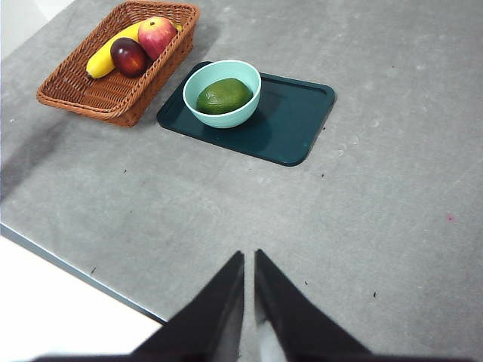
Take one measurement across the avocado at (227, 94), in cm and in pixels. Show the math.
Real size ≈ 8.5 cm
Endpoints: (196, 105), (248, 88)
Apparent size = √((248 − 196)² + (105 − 88)²) = 55 px
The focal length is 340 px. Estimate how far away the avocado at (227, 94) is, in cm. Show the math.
Distance from the camera = focal length × real size / apparent size = 340 × 8.5 / 55 = 52.5 cm
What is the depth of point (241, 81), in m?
0.546
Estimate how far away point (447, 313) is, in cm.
35.4
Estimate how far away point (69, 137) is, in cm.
59.4
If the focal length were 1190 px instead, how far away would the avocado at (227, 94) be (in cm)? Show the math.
Distance from the camera = focal length × real size / apparent size = 1190 × 8.5 / 55 = 183.9 cm
